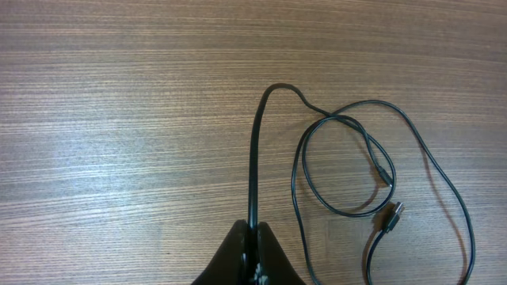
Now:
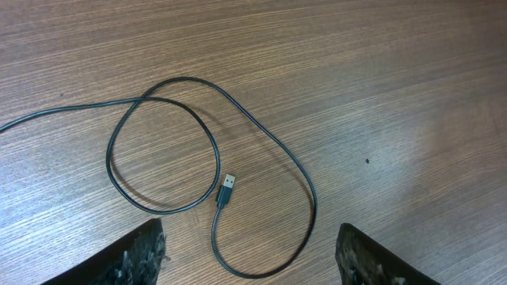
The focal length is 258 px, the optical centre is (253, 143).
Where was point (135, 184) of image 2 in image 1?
[319, 182]
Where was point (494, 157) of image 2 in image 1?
out of view
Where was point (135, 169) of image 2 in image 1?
[322, 169]
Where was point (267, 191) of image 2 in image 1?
[427, 230]
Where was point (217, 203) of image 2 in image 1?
[383, 225]
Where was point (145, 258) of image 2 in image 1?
on the gripper
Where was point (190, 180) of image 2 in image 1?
[364, 195]
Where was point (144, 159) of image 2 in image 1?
[331, 163]
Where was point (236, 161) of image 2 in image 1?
[407, 192]
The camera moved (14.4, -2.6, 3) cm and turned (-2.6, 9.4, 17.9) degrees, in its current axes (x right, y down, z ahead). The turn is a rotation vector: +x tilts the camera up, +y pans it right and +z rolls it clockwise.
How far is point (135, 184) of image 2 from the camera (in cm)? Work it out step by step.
In image 1: (319, 182)
Lens distortion: small
Without the rotation = (319, 182) rotated by (2.6, -9.4, -17.9) degrees = (282, 154)
Parallax in x = 282 - 135 = 147 px
Pixels from centre = 282 - 253 = 29 px
Depth = (focal length * move right - pixels from centre * move ahead) / parallax = (258 * 14.4 - 29 * 3) / 147 = (3715.2 - 87) / 147 = 3628.2 / 147 = 24.7 cm
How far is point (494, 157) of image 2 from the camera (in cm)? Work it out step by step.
In image 1: out of view, so can't triangulate
Estimated depth ≈ 36.6 cm
